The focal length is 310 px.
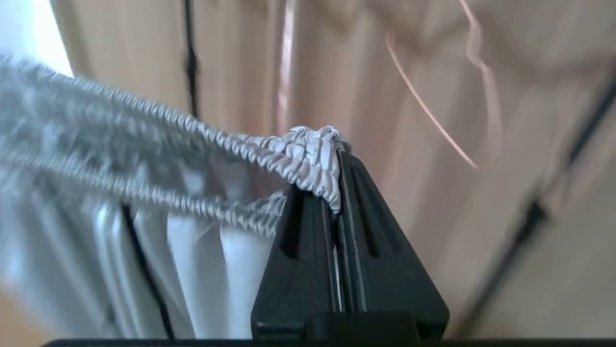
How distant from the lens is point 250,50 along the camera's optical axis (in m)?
0.713

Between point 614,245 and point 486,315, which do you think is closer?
point 614,245

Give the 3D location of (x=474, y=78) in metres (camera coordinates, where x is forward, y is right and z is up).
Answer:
(0.537, 0.297, 0.165)

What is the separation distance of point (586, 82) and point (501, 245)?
347 mm

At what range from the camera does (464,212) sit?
65.6 cm

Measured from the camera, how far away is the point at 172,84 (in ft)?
2.882

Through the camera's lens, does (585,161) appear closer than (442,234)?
Yes

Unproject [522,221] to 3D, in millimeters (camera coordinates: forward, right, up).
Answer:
(609, 430, -94)

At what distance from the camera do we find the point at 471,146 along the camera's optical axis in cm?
58.8

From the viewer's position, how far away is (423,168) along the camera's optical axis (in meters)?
0.654

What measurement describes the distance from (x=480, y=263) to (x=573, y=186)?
0.837ft

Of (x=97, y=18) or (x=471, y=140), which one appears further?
(x=97, y=18)

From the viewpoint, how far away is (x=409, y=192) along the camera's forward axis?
698 millimetres

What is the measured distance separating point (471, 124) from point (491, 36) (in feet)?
0.494

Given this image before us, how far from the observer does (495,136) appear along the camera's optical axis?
557mm

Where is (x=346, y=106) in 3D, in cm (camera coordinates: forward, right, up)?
(66.9, 8.9, 14.3)

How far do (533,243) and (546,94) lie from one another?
11.86 inches

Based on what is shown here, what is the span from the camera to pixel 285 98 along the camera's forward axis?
2.334 ft

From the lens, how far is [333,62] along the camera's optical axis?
0.639 metres

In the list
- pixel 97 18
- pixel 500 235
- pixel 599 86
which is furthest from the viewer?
pixel 97 18

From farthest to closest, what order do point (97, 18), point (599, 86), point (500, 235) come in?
point (97, 18), point (500, 235), point (599, 86)

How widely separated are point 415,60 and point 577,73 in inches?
9.45

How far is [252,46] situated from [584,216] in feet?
2.418
